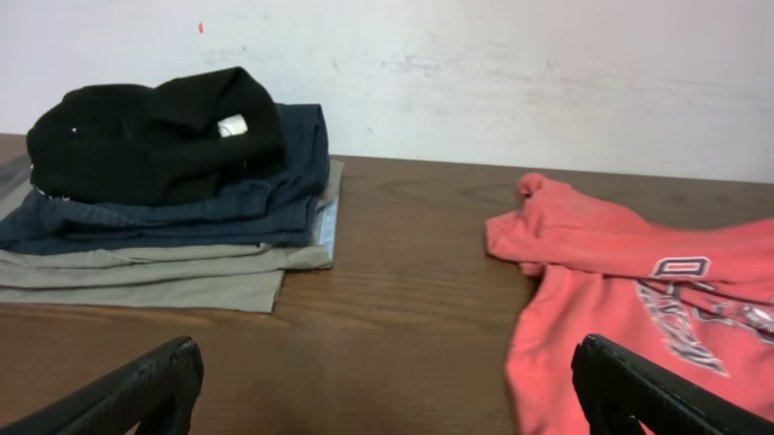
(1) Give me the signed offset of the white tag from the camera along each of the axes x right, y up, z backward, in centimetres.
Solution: (-16.8, 9.7, -41.9)
